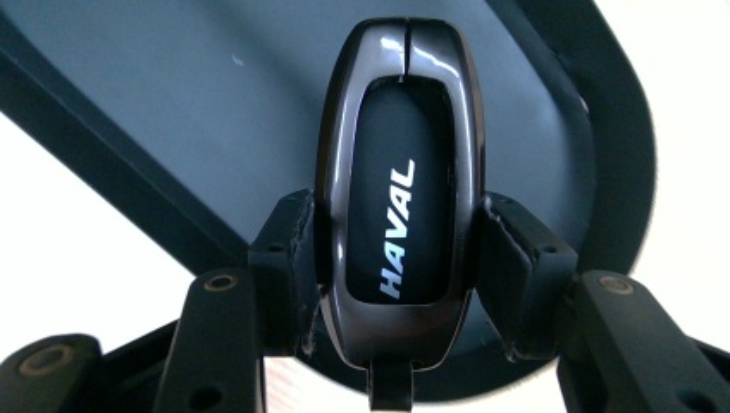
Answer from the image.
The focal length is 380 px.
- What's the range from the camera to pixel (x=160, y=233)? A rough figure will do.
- The depth is 13cm.
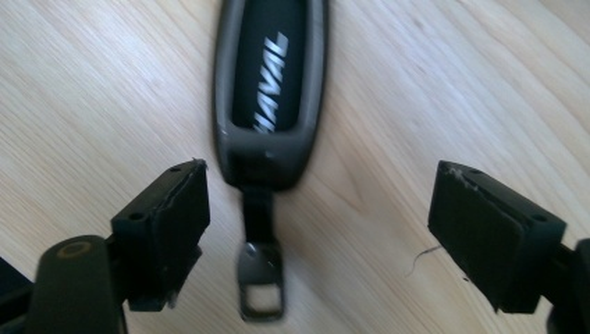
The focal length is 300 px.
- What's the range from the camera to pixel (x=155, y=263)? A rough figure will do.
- The depth is 7cm.
